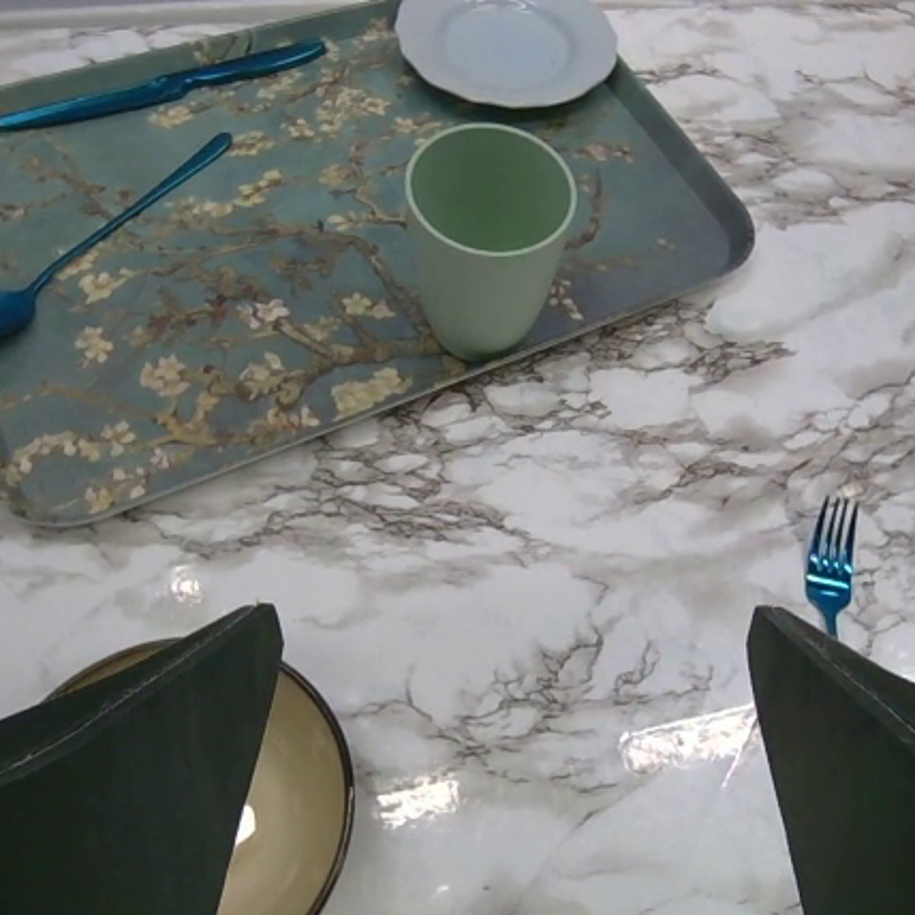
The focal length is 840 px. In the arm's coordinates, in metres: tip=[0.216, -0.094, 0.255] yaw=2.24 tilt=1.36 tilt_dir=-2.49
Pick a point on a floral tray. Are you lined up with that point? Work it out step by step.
Floral tray: pixel (246, 321)
Going straight down, the gripper lands at: (479, 824)
Error right in the picture ~ -0.139 m
Error up in the picture ~ 0.259 m
Picture right, in the arm's axes = (cos(yaw), sin(yaw)) = (cos(2.24), sin(2.24)) = (-0.620, 0.784)
Picture up, in the arm's axes = (-sin(yaw), cos(yaw)) = (-0.784, -0.620)
Move = error right * picture right + error up * picture up = -0.139 * (-0.620, 0.784) + 0.259 * (-0.784, -0.620) = (-0.117, -0.270) m
Target = tip + move = (0.216, -0.094) + (-0.117, -0.270) = (0.099, -0.364) m
Distance to move = sqrt((-0.117)**2 + (-0.270)**2) = 0.294 m
Lined up (within 0.02 m)? 0.294 >= 0.02, so no
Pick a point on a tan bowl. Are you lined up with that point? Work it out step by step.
Tan bowl: pixel (298, 811)
Going straight down, the gripper lands at: (479, 824)
Error right in the picture ~ -0.076 m
Error up in the picture ~ 0.003 m
Picture right, in the arm's axes = (cos(yaw), sin(yaw)) = (cos(2.24), sin(2.24)) = (-0.620, 0.784)
Picture up, in the arm's axes = (-sin(yaw), cos(yaw)) = (-0.784, -0.620)
Move = error right * picture right + error up * picture up = -0.076 * (-0.620, 0.784) + 0.003 * (-0.784, -0.620) = (0.045, -0.061) m
Target = tip + move = (0.216, -0.094) + (0.045, -0.061) = (0.261, -0.155) m
Distance to move = sqrt(0.045**2 + (-0.061)**2) = 0.076 m
Lined up (within 0.02 m)? 0.076 >= 0.02, so no
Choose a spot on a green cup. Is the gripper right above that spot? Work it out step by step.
Green cup: pixel (488, 191)
Going straight down, the gripper lands at: (479, 824)
Error right in the picture ~ -0.009 m
Error up in the picture ~ 0.287 m
Picture right, in the arm's axes = (cos(yaw), sin(yaw)) = (cos(2.24), sin(2.24)) = (-0.620, 0.784)
Picture up, in the arm's axes = (-sin(yaw), cos(yaw)) = (-0.784, -0.620)
Move = error right * picture right + error up * picture up = -0.009 * (-0.620, 0.784) + 0.287 * (-0.784, -0.620) = (-0.219, -0.185) m
Target = tip + move = (0.216, -0.094) + (-0.219, -0.185) = (-0.003, -0.279) m
Distance to move = sqrt((-0.219)**2 + (-0.185)**2) = 0.287 m
Lined up (within 0.02 m)? 0.287 >= 0.02, so no
